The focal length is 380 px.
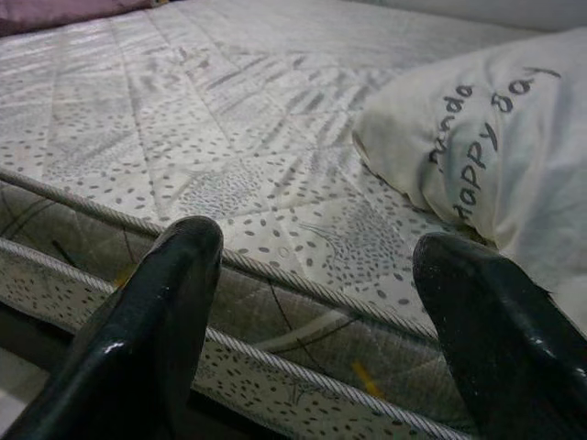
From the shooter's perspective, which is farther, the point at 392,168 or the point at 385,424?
the point at 392,168

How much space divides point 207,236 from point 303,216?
0.850 feet

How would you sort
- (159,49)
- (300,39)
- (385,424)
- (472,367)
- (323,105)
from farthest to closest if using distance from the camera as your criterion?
(300,39), (159,49), (323,105), (385,424), (472,367)

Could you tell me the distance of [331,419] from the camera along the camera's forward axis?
32.7cm

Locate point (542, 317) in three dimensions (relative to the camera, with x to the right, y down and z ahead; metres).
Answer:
(0.041, 0.016, 0.061)

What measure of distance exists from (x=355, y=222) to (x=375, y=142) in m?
0.094

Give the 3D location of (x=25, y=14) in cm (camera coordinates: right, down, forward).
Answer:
(-52.8, -40.0, 73.6)

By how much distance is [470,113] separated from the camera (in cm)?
30.5

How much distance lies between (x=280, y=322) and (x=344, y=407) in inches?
3.66

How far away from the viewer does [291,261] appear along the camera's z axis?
0.305 metres

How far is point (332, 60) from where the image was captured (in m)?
0.754

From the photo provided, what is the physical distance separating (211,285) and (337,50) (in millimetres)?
820

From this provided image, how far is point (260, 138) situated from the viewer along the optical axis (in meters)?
0.463

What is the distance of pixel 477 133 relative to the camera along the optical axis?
296mm

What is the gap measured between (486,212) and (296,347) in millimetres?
185

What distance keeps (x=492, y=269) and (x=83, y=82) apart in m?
0.642

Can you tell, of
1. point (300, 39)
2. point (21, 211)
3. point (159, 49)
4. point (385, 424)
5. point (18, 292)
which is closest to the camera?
point (385, 424)

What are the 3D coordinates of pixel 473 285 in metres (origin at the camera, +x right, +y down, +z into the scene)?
(0.035, 0.013, 0.073)

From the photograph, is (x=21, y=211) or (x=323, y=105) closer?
(x=21, y=211)

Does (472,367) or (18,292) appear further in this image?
(18,292)

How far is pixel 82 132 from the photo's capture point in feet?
1.445

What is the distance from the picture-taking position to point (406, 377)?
0.270 m

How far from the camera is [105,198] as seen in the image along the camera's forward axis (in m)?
0.349
